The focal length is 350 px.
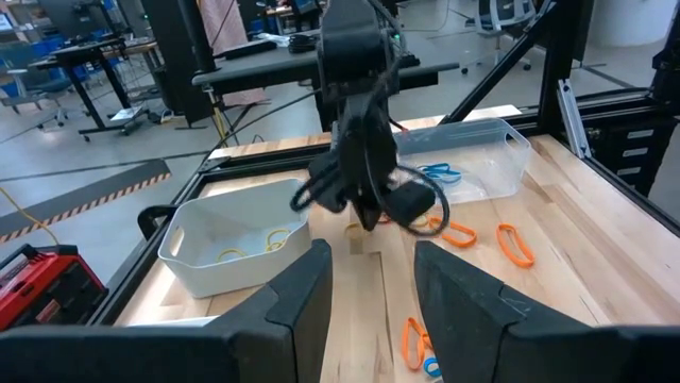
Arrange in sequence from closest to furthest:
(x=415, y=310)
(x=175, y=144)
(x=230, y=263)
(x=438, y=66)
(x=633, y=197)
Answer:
(x=415, y=310), (x=230, y=263), (x=633, y=197), (x=438, y=66), (x=175, y=144)

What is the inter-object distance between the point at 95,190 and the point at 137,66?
2.986 metres

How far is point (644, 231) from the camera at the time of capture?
43.2cm

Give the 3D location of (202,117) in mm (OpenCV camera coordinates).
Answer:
(-1515, -832, 3696)

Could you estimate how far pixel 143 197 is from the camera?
8.653 ft

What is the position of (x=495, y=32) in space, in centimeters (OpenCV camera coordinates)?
(158.1, -168.1, 353.8)

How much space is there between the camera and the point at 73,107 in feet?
15.914

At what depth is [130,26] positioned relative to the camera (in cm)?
377.6

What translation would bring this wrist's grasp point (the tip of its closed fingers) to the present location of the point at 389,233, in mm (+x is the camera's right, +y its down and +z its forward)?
(58, 38, 401)

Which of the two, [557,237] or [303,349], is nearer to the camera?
[303,349]

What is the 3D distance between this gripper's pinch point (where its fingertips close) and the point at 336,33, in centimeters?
30.4

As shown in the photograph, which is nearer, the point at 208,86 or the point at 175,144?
the point at 208,86

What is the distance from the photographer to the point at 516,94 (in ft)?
10.068

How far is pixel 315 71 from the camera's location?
3.332 ft

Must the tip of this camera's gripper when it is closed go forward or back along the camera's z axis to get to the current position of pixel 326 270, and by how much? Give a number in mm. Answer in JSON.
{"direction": "back", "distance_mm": 23}

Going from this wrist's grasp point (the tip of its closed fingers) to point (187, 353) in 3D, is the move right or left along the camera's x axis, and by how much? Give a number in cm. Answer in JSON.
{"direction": "left", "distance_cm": 2.6}

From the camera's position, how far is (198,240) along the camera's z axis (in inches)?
20.95

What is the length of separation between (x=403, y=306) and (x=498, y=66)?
48.5cm

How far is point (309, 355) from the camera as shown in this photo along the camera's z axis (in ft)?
0.234

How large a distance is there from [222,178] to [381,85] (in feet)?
1.610

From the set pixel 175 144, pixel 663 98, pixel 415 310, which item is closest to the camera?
pixel 415 310

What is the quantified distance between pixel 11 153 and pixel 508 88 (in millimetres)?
5640

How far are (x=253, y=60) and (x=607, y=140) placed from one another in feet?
3.199

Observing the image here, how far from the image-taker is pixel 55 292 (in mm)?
1411

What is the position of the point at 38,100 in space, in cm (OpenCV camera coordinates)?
(-423.0, -131.0, 473.6)

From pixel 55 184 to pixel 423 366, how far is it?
391.0cm

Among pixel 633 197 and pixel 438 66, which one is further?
pixel 438 66
